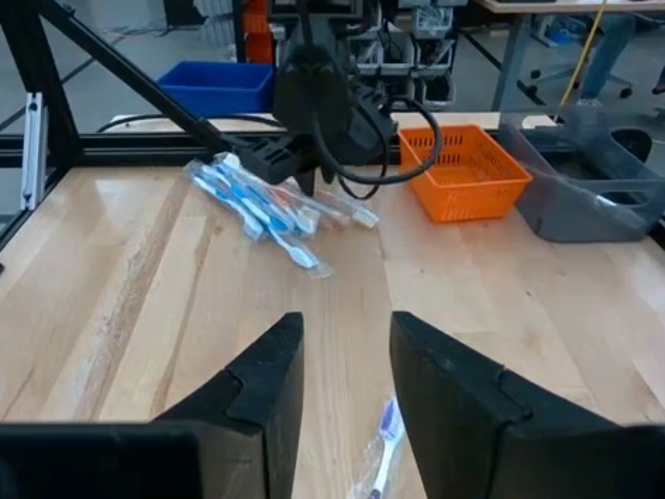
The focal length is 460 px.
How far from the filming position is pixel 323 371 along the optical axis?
0.366 meters

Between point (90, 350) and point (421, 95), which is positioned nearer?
point (90, 350)

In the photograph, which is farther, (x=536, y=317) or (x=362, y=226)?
(x=362, y=226)

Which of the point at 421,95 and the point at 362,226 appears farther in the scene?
the point at 421,95

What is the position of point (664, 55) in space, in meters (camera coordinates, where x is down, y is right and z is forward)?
(-1.398, 2.382, 3.428)

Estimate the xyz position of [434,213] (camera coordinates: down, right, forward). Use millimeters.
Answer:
(-41, 114, 524)

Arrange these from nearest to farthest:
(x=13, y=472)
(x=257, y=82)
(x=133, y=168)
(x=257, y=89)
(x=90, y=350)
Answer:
(x=13, y=472) < (x=90, y=350) < (x=133, y=168) < (x=257, y=89) < (x=257, y=82)

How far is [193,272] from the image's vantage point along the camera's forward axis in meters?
0.454

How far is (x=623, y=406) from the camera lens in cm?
35.1

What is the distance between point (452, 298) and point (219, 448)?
1.377 feet

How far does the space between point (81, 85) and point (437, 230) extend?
3.516m

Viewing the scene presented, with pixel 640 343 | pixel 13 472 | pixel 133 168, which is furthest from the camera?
pixel 133 168

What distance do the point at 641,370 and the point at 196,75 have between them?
2451mm

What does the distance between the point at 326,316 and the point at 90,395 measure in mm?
203

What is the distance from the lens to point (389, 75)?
2.179 meters

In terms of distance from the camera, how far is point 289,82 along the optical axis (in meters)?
0.342

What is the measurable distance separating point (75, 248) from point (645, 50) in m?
4.288

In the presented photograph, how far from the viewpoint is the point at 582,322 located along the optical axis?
1.373 ft

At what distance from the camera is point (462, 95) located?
3.117m

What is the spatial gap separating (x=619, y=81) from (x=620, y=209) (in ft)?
11.207

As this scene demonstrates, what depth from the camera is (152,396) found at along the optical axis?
13.37 inches

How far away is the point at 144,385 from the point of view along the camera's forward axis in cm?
34.7

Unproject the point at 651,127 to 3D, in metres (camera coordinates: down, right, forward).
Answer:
(-0.725, 1.889, 2.819)
